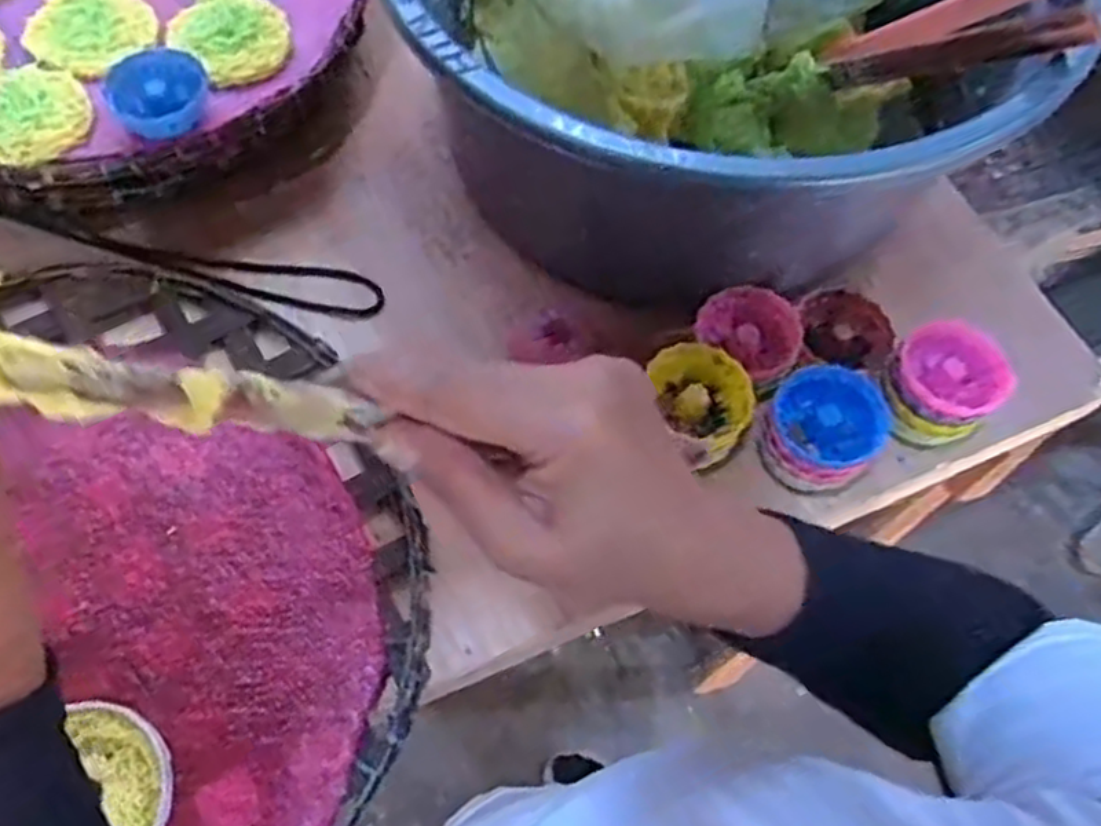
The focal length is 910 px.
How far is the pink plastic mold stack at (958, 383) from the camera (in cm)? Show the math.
Edge pixels: (882, 381), (1017, 380)
Real span: about 8.1 cm
Span in pixels = sqrt((1017 - 882)^2 + (381 - 380)^2) = 135 px
Depth = focal length * real span / span in pixels = 910 * 8.1 / 135 = 54.6 cm
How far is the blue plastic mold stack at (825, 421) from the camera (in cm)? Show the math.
Edge pixels: (760, 432), (892, 432)
Real span: about 7.7 cm
Span in pixels = 892 - 760 = 132 px
Depth = focal length * real span / span in pixels = 910 * 7.7 / 132 = 53.1 cm
